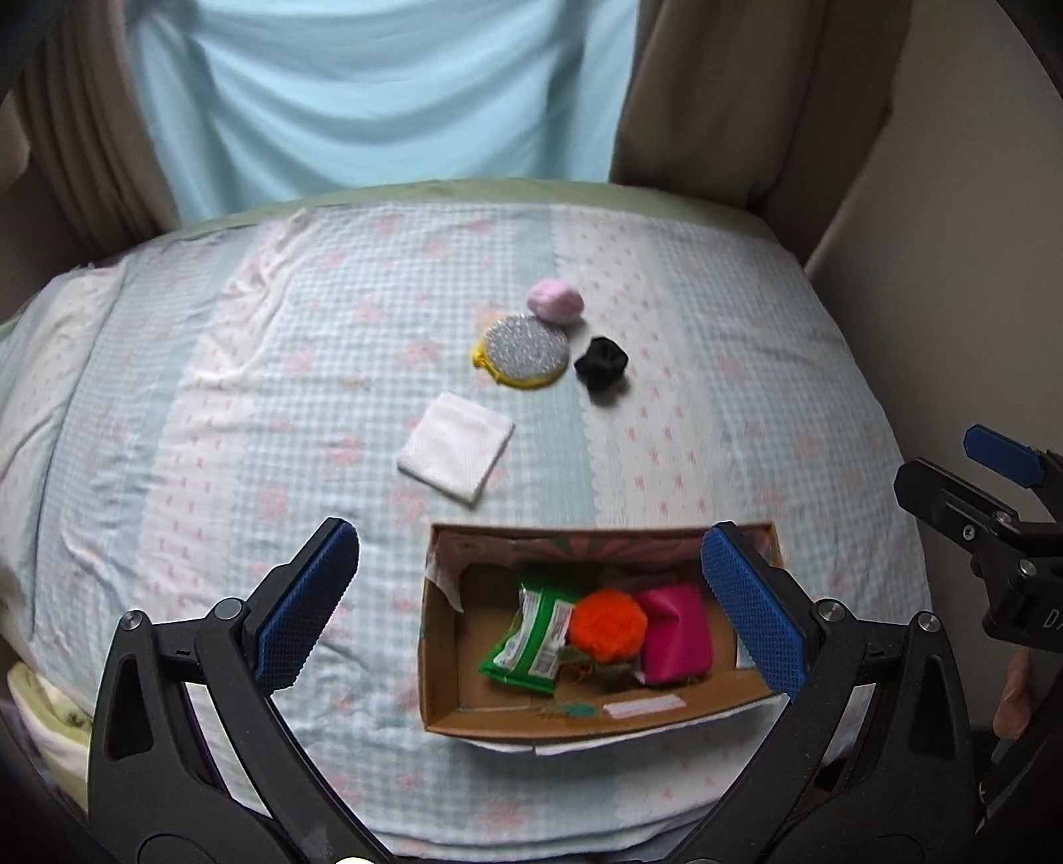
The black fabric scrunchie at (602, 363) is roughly 66 mm across.
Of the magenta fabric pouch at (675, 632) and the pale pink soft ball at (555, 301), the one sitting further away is the pale pink soft ball.
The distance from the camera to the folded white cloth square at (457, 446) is 451 mm.
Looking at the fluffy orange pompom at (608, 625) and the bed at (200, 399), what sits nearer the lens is the fluffy orange pompom.
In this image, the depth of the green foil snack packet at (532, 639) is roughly 320 mm.
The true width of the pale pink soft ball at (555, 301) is 75 mm.
